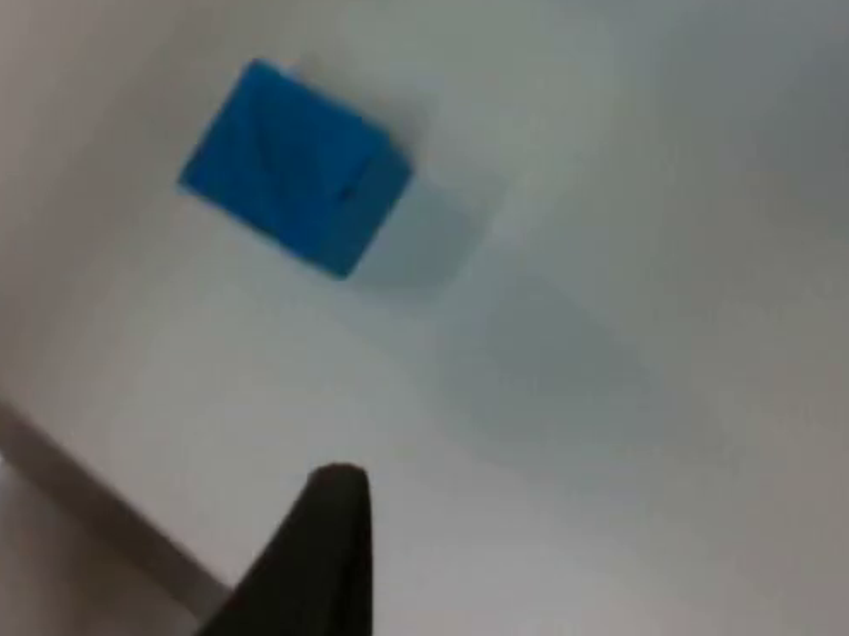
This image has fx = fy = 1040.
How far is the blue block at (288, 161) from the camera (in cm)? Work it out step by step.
Physical span: about 6.5 cm
Edge pixels: (216, 118), (384, 219)
Span in the image = sqrt((384 - 216)^2 + (219 - 118)^2) = 196 px
Distance from the camera = focal length * physical span / span in the image = 1040 * 6.5 / 196 = 34.5 cm
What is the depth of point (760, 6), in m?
0.35
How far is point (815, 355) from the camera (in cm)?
32.8
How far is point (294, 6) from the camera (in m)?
0.38
